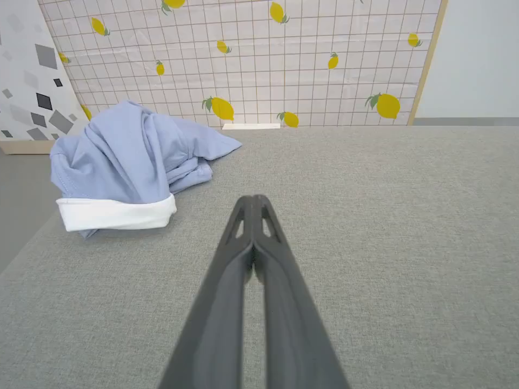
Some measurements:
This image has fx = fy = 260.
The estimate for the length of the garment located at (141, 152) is 9.0 inches.
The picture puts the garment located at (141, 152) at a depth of 11.2 inches.
